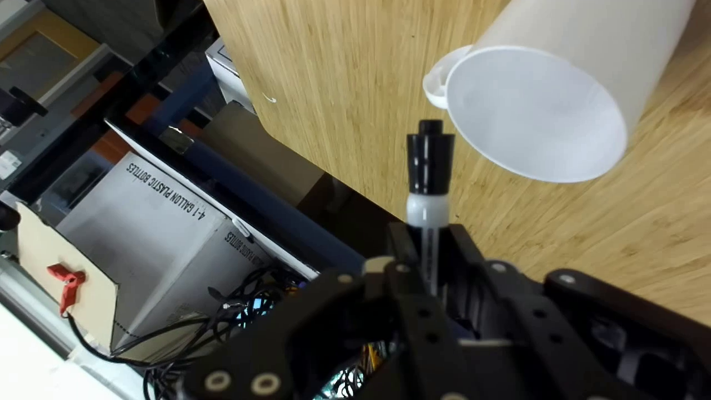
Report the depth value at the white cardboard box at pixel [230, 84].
Roughly 806 millimetres.
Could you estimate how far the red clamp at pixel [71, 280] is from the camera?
Roughly 680 millimetres.
